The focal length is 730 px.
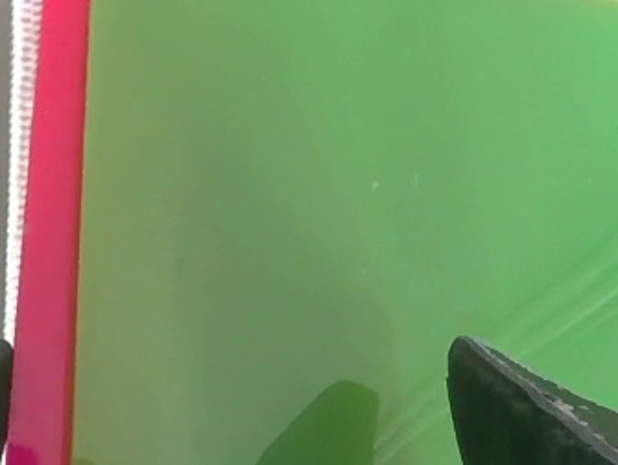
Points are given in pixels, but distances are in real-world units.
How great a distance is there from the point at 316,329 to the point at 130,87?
7.5 centimetres

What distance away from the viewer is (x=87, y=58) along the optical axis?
0.165m

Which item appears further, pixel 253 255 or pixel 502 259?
pixel 502 259

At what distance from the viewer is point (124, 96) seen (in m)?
0.168

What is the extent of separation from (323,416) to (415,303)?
0.039 meters

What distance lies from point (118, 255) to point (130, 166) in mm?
21

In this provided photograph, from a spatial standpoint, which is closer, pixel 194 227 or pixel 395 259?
pixel 194 227

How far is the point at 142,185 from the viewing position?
17.0 cm

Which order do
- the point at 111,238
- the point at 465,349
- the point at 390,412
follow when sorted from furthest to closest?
the point at 390,412 → the point at 111,238 → the point at 465,349

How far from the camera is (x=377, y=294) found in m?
0.192

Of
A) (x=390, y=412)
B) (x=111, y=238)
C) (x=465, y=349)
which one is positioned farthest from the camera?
(x=390, y=412)

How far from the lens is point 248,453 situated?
0.171 m

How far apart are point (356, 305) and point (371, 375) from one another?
1.8 centimetres

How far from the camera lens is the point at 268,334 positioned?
17.9cm

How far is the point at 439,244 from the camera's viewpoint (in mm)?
200

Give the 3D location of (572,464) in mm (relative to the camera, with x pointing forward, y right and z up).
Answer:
(96, 34, -30)

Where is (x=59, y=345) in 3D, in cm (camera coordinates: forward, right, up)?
(15.5, -5.5, -2.5)

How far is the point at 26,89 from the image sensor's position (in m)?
0.196

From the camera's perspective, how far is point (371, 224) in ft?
0.632

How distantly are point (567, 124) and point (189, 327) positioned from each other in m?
0.130

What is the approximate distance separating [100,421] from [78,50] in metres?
0.085

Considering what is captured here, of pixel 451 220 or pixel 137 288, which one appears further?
pixel 451 220

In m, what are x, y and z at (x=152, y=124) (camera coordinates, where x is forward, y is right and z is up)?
(0.171, -0.037, 0.026)
